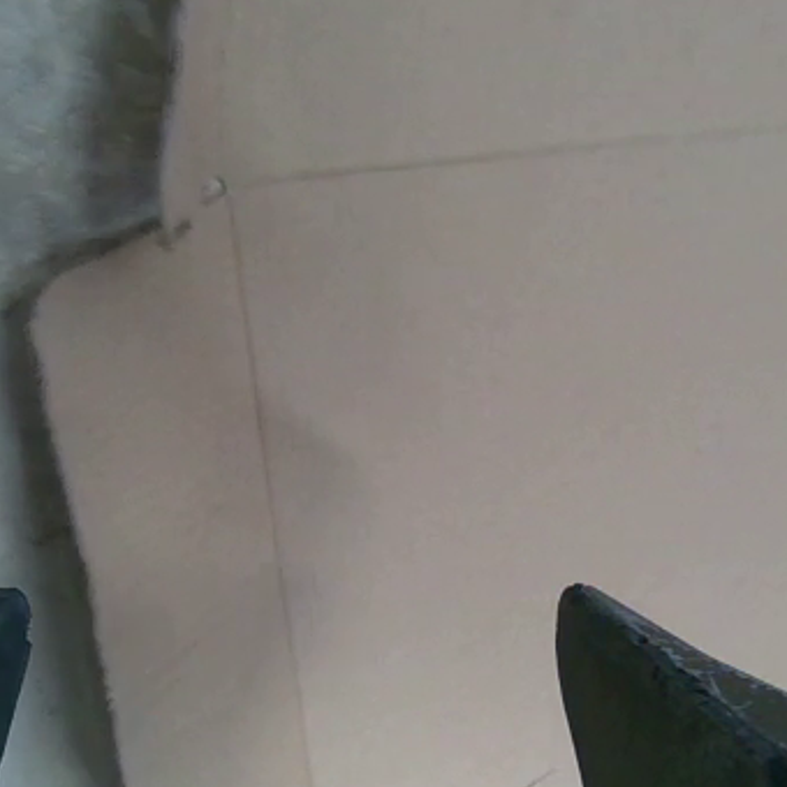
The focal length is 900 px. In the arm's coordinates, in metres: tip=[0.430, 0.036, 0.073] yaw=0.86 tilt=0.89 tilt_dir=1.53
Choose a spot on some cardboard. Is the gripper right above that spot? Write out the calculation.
Cardboard: pixel (445, 260)
Going straight down, the gripper lands at: (121, 522)
Offset right in the picture ≈ 0.094 m
Offset up in the picture ≈ 0.045 m
Picture right, in the arm's axes = (cos(yaw), sin(yaw)) = (cos(0.86), sin(0.86)) = (0.652, 0.758)
Picture up, in the arm's axes = (-sin(yaw), cos(yaw)) = (-0.758, 0.652)
Move = offset right × picture right + offset up × picture up = 0.094 × (0.652, 0.758) + 0.045 × (-0.758, 0.652) = (0.027, 0.101) m
Goal = tip + move = (0.430, 0.036) + (0.027, 0.101) = (0.457, 0.137) m
Length of the move = √(0.027² + 0.101²) = 0.105 m
Lined up (within 0.02 m)? 0.105 ≥ 0.02, so no
